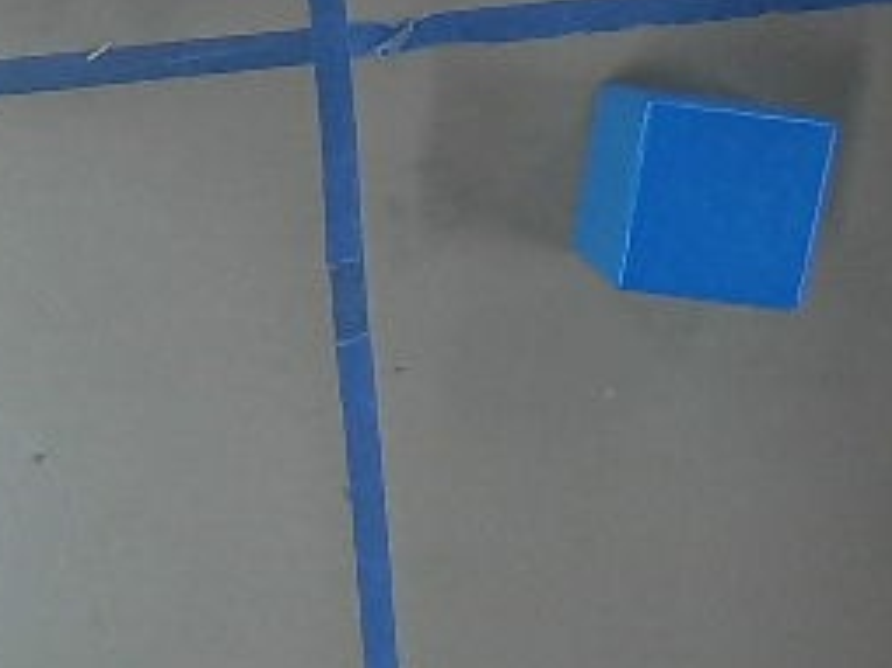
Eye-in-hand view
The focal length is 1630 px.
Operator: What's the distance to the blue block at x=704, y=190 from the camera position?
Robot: 0.408 metres.
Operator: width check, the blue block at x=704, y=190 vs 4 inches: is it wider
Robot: No.
